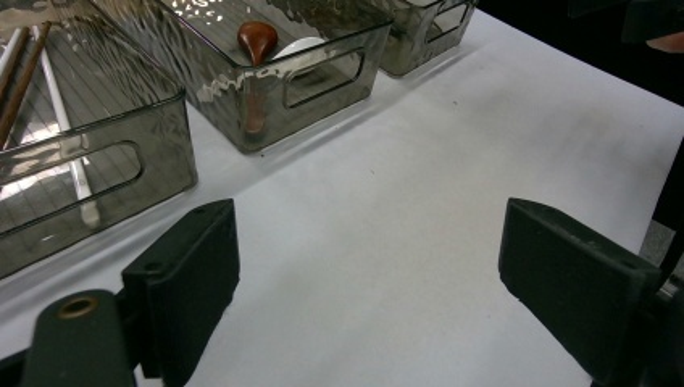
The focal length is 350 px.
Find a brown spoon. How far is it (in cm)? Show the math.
Position in the image: (257, 39)
Endpoints: (243, 52), (270, 25)
Span in pixels = √((270 - 243)² + (52 - 25)²) = 38 px
Actual span ≈ 4.0 cm
Depth = focal length × actual span / span in pixels = 350 × 4.0 / 38 = 36.8 cm
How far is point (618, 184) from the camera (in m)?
0.332
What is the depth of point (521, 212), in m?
0.084
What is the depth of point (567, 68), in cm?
46.9
